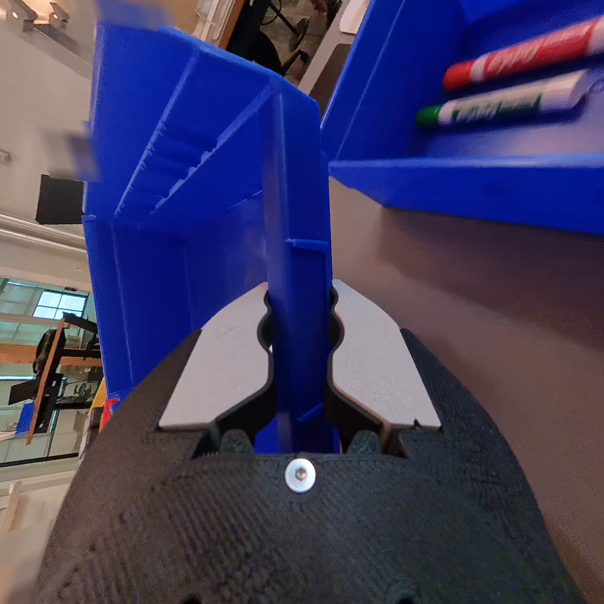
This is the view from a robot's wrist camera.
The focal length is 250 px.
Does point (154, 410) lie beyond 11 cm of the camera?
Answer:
No.
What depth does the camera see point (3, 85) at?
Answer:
About 294.4 cm.
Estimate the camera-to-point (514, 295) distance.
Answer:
About 18.0 cm.
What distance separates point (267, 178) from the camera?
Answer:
About 10.8 cm.
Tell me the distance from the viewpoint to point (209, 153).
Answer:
About 14.7 cm.
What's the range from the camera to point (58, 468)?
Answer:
About 371.5 cm.
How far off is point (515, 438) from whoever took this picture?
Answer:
About 16.5 cm.
